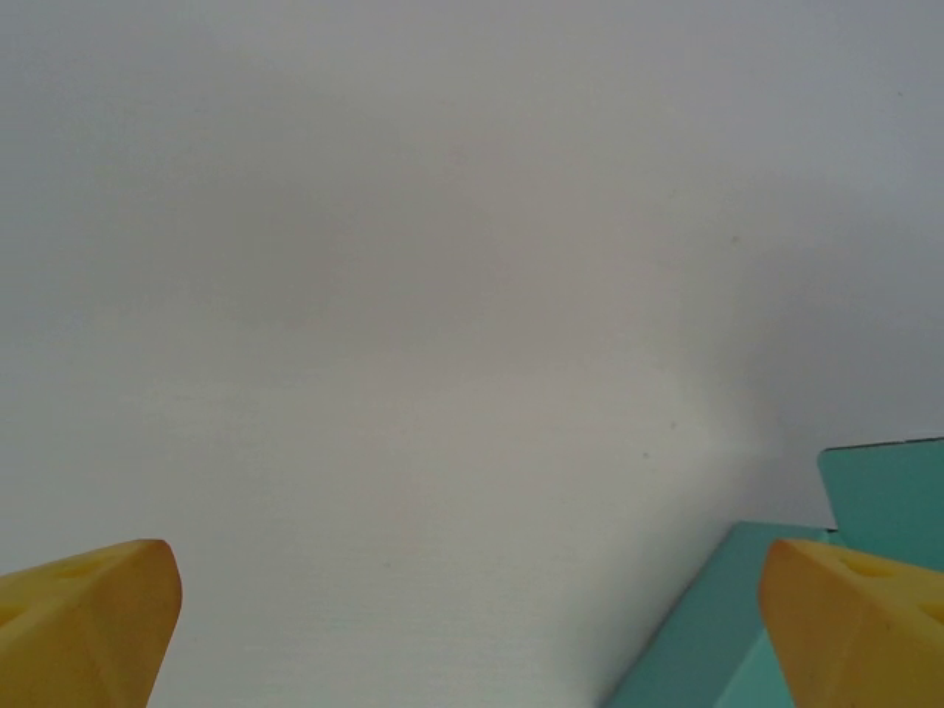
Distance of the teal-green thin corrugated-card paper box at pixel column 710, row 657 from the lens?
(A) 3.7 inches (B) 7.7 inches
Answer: B
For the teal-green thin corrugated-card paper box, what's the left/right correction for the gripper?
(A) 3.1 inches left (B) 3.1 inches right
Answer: B
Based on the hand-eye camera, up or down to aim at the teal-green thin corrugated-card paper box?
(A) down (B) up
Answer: A
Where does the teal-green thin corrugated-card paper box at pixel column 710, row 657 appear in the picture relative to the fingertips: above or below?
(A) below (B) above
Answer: A
